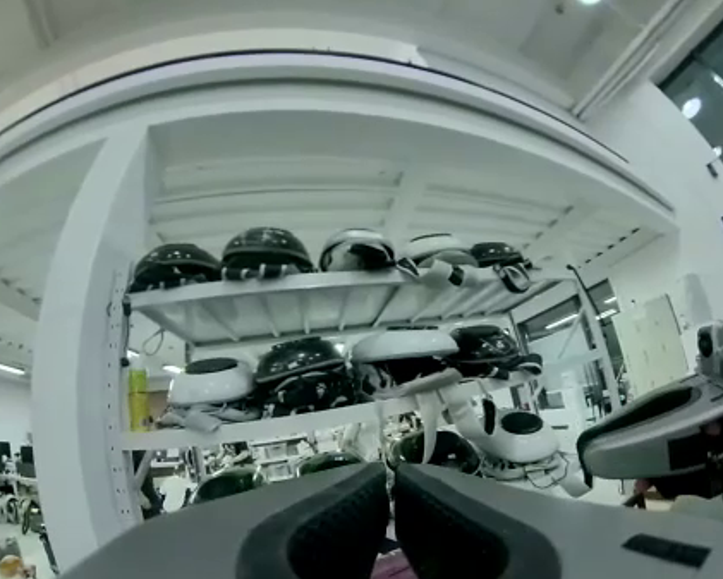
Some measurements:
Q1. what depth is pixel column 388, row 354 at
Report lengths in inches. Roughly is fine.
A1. 29 in

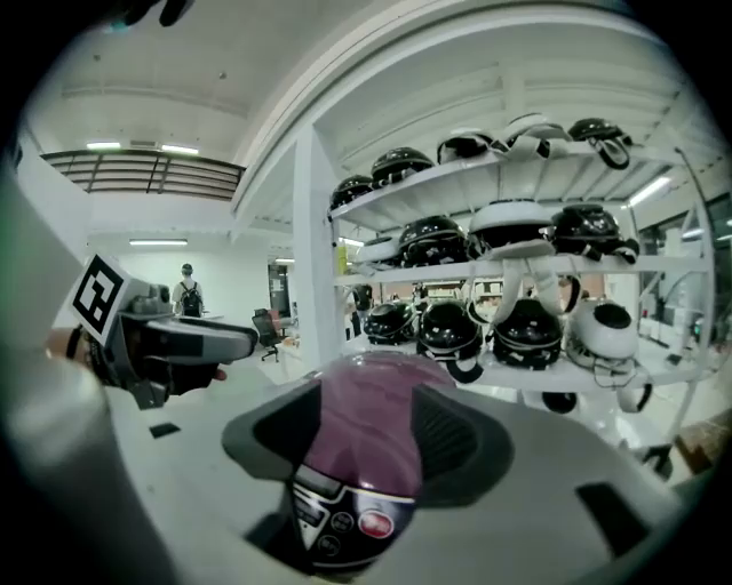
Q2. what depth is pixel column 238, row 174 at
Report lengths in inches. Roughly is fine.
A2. 97 in

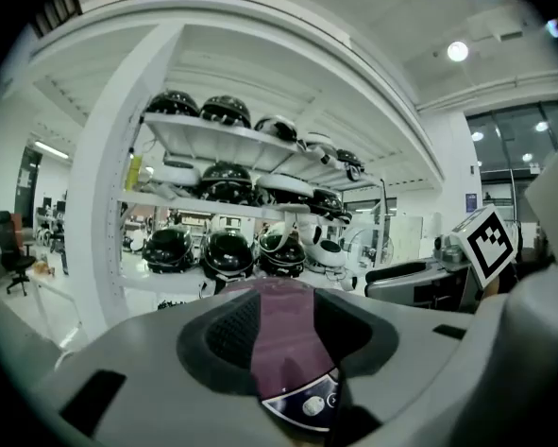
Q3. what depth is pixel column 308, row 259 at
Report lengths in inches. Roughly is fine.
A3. 44 in

